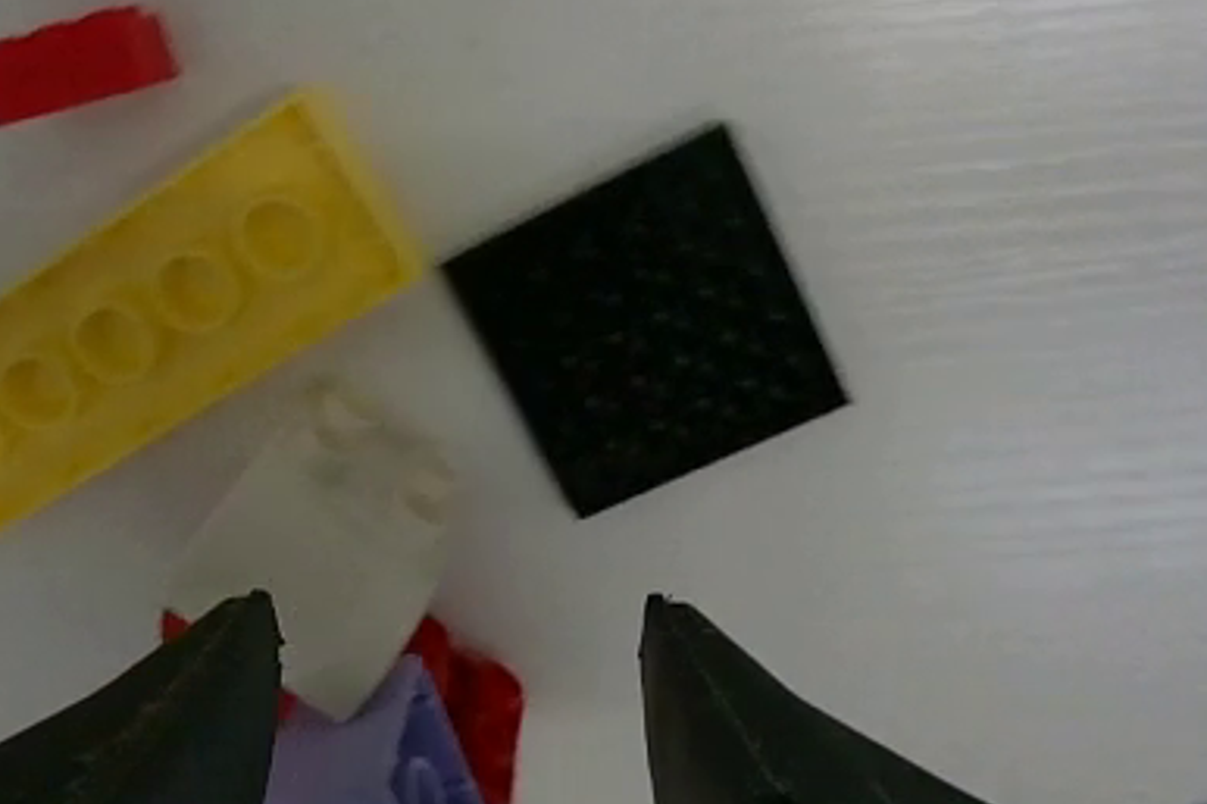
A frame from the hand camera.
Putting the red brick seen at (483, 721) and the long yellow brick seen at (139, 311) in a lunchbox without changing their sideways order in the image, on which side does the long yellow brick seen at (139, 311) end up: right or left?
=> left
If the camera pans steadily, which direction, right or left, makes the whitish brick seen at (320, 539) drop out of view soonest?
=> right
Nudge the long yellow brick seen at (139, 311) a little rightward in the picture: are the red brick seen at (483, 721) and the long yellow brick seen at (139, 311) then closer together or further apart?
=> closer together
